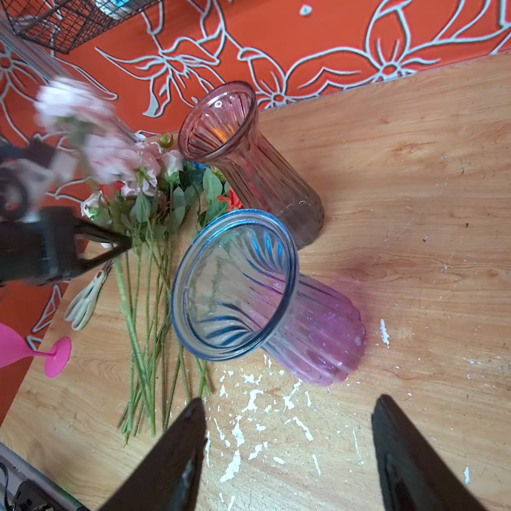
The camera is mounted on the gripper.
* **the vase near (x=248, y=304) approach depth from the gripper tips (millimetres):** 131
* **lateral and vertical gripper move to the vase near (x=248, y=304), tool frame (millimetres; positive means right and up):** (-33, -59)
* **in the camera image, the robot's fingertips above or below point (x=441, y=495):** above
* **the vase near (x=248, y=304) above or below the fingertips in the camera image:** above
